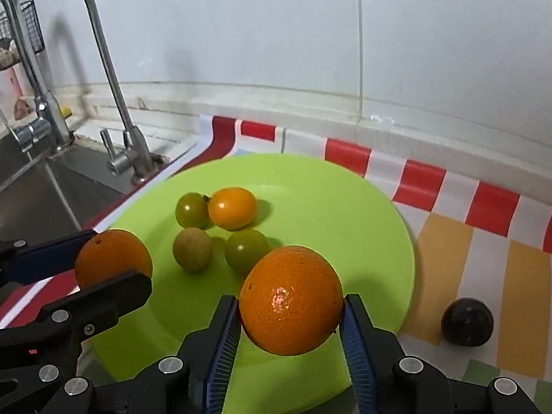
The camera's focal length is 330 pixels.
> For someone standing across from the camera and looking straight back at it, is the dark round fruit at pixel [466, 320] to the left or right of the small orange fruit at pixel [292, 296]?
left
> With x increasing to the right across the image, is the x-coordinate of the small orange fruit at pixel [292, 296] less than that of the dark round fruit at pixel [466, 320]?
yes
